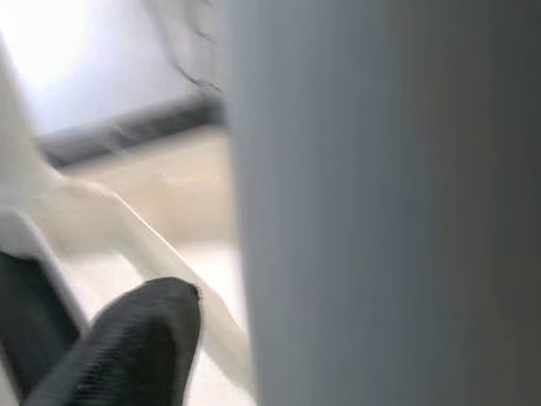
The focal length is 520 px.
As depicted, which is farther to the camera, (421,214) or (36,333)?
(36,333)

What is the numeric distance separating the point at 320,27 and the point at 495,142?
30 mm

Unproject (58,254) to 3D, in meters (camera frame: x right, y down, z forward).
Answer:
(-0.140, 0.034, 0.343)

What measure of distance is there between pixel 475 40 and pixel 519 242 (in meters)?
0.028

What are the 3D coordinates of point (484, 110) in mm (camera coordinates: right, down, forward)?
(28, -12, 69)

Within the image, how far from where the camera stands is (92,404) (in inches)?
2.37

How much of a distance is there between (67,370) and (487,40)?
68 millimetres

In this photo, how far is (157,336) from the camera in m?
0.076

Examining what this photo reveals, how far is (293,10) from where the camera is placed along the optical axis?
7.9 centimetres

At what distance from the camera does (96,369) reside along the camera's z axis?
0.212 feet

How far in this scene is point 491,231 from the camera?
0.073m

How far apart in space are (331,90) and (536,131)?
2.9 cm

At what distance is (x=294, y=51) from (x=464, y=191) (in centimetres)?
3.3

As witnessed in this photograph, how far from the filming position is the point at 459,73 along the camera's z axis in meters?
0.069

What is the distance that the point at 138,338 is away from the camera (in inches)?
2.88

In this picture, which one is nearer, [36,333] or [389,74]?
[389,74]

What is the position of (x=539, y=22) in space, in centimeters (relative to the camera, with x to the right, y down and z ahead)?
(3.3, -2.2, 6.3)

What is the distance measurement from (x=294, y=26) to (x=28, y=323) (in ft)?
0.962

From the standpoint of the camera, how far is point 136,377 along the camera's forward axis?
6.9 cm

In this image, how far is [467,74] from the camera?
2.70 inches
